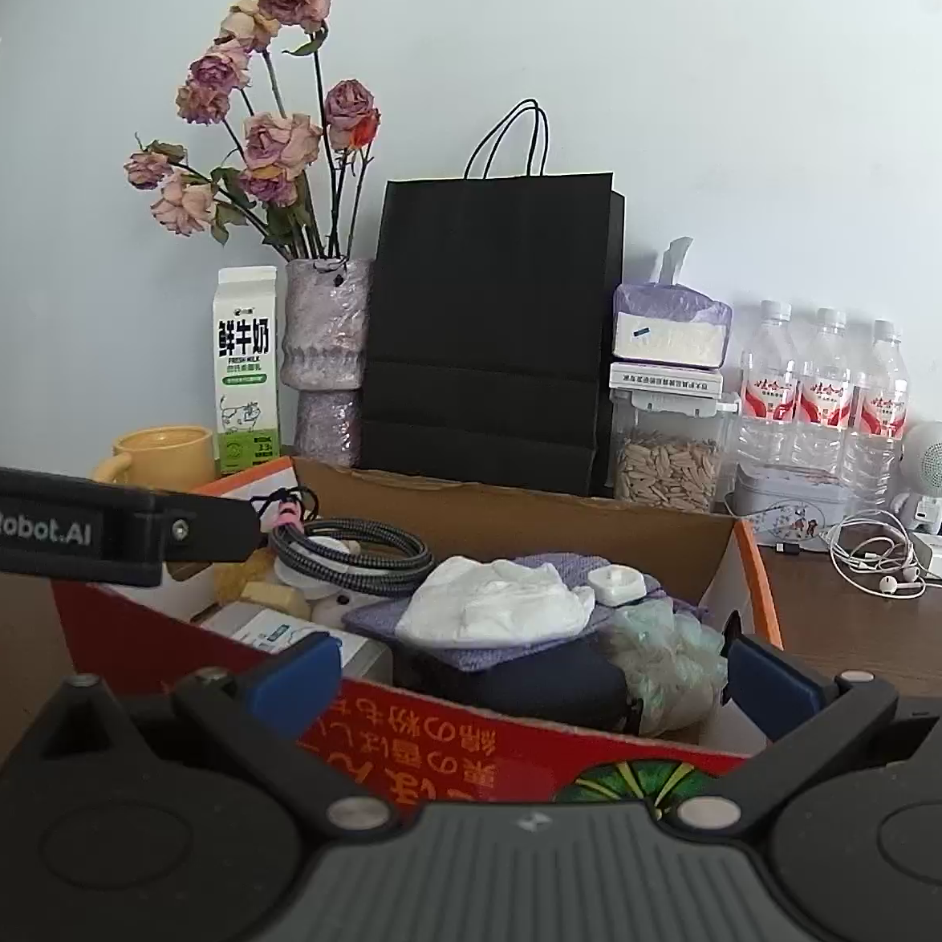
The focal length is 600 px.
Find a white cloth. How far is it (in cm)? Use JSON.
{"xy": [470, 604], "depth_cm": 22.3}
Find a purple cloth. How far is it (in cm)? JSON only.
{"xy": [376, 619], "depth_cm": 25.5}
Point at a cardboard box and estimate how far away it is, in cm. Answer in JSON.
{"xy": [408, 745], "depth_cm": 17.7}
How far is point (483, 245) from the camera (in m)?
0.553
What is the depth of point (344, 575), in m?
0.263
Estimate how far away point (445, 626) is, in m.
0.213
